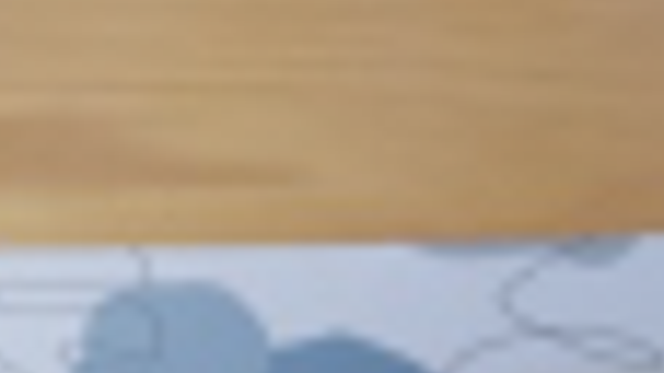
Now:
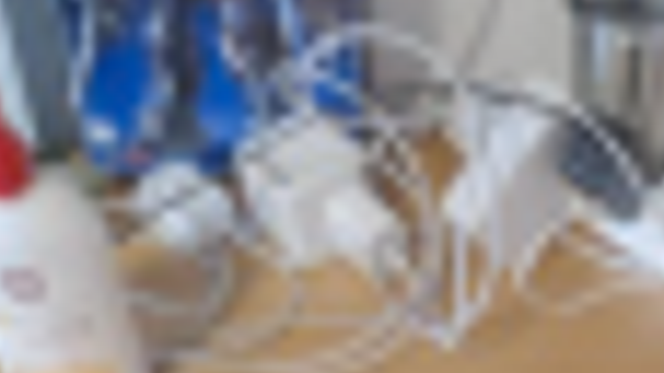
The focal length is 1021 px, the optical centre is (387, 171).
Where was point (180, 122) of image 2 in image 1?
out of view
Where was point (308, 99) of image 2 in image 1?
out of view
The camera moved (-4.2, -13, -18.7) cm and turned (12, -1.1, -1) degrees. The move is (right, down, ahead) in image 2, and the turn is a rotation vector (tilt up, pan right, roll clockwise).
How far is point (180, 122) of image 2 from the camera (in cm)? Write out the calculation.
In image 1: out of view, so can't triangulate
Depth by eye ≈ 65.2 cm
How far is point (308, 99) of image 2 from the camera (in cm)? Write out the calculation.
In image 1: out of view, so can't triangulate
Depth by eye ≈ 63.7 cm
